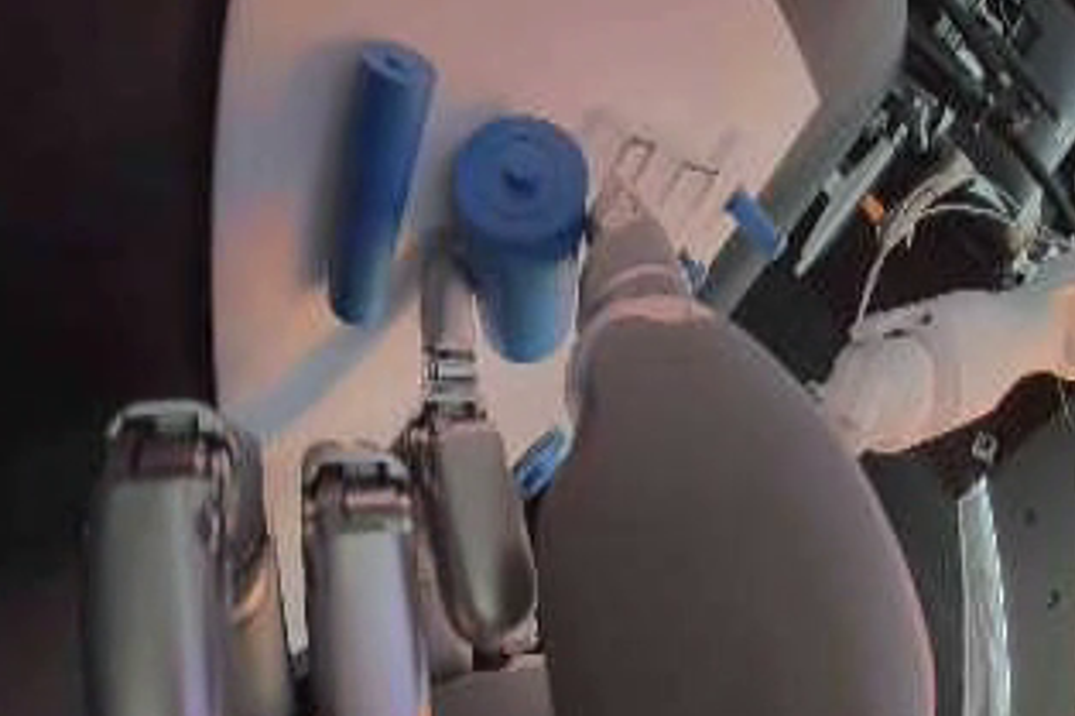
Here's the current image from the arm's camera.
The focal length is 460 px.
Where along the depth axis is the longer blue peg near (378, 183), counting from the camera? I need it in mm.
80 millimeters.
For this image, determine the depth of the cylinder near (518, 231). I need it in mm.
112 millimeters.
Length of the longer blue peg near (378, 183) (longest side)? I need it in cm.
5.0 centimeters.
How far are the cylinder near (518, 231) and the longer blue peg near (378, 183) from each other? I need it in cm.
4.1 centimeters.
